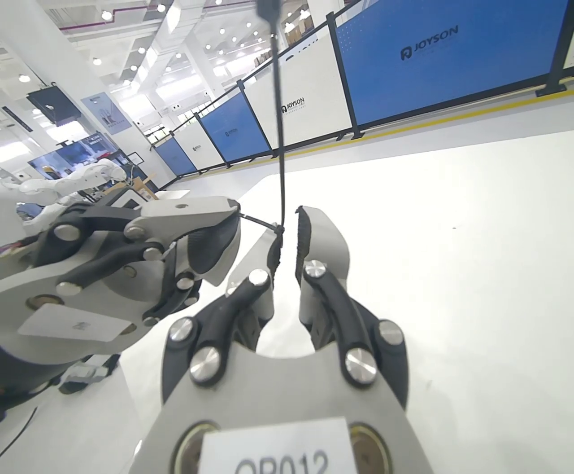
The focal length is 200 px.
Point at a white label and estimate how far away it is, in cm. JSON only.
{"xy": [317, 446], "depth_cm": 4.2}
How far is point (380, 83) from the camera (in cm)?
188.8
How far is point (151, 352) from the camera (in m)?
0.30
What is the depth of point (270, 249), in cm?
10.8
